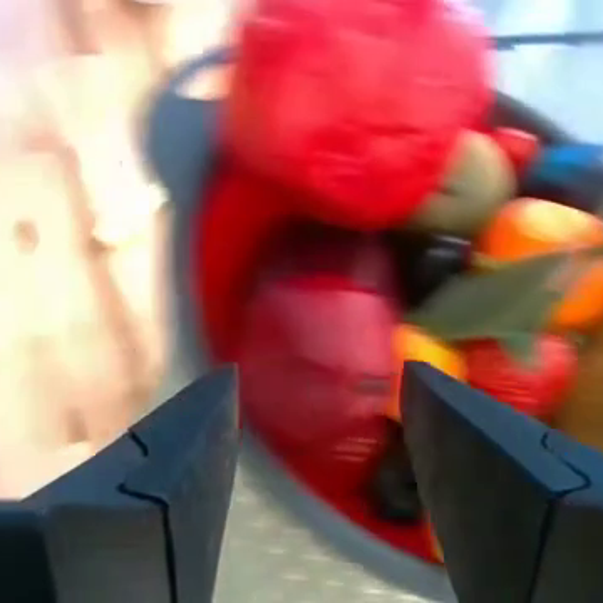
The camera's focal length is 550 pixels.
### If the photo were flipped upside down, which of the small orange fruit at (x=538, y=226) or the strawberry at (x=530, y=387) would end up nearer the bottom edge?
the small orange fruit

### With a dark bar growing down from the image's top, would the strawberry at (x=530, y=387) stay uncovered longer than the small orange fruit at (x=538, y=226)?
yes

